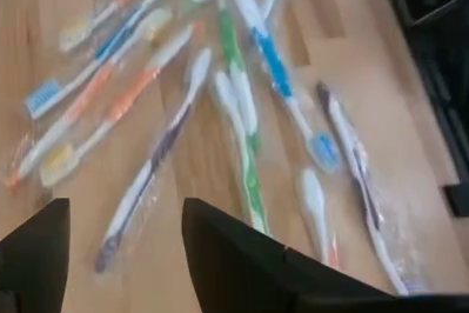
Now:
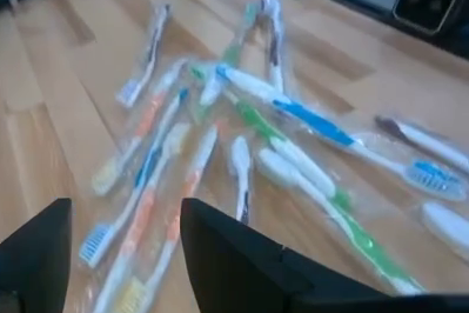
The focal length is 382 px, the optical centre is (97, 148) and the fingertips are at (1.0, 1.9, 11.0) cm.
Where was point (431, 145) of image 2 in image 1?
[340, 126]
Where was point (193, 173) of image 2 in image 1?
[153, 67]
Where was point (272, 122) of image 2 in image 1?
[240, 46]
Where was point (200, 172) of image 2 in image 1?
[160, 68]
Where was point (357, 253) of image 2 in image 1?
[242, 187]
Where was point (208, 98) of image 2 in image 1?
out of view
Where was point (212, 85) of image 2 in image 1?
out of view
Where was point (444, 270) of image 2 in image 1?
[288, 219]
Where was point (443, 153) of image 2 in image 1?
[343, 136]
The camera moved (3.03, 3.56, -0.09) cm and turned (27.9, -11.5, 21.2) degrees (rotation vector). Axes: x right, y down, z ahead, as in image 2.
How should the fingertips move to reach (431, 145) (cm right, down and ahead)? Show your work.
Match in image 1: (340, 126)
Lens distortion: small
Corrected for the turn = (340, 126) rotated by (-27.9, 11.5, -21.2) degrees = (483, 204)
Parallax in y = 204 - 145 = 59 px
Pixels from centre = 204 - 148 = 56 px
Depth = (focal length * move down - pixels from centre * move ahead) / parallax = (382 * 3.56 - 56 * (-0.09)) / 59 = (1359.92 - (-5.04)) / 59 = 1364.96 / 59 = 23.1 cm
Right of the camera: about 20.5 cm
Down from the camera: about -0.2 cm
Offset = (right, down, depth) - fingertips = (20.5, -0.2, 23.1) - (1.0, 1.9, 11.0) = (19.5, -2.1, 12.1) cm
Between the fingers? no
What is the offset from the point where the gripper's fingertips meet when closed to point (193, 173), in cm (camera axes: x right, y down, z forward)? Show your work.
Match in image 1: (153, 67)
Lens distortion: small
Corrected for the turn = (153, 67) rotated by (-27.9, 11.5, -21.2) degrees = (235, 223)
Parallax in y = 223 - 173 = 50 px
Pixels from centre = 223 - 148 = 75 px
Depth = (focal length * move down - pixels from centre * move ahead) / parallax = (382 * 3.56 - 75 * (-0.09)) / 50 = (1359.92 - (-6.75)) / 50 = 1366.67 / 50 = 27.3 cm
Right of the camera = (x - centre x) * depth / focal length = (193 - 97) * 27.3 / 382 = 6.9 cm
Down from the camera = (y - centre y) * depth / focal length = (173 - 148) * 27.3 / 382 = 1.8 cm
Offset = (right, down, depth) - fingertips = (6.9, 1.8, 27.3) - (1.0, 1.9, 11.0) = (5.9, -0.1, 16.3) cm
Between the fingers? no
